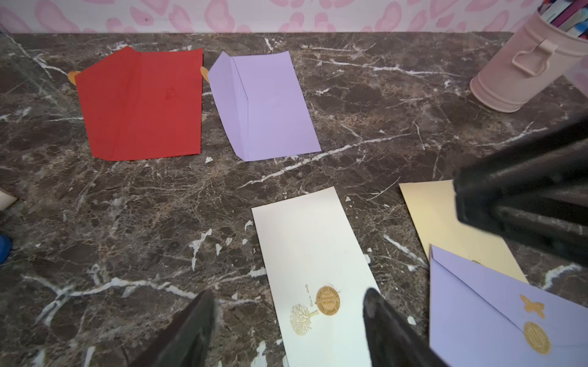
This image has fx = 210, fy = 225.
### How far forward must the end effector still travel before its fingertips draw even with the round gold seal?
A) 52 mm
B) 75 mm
B)

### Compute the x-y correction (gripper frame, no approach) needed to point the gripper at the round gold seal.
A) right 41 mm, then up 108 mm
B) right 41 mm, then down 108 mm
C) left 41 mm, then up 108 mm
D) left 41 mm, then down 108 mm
B)

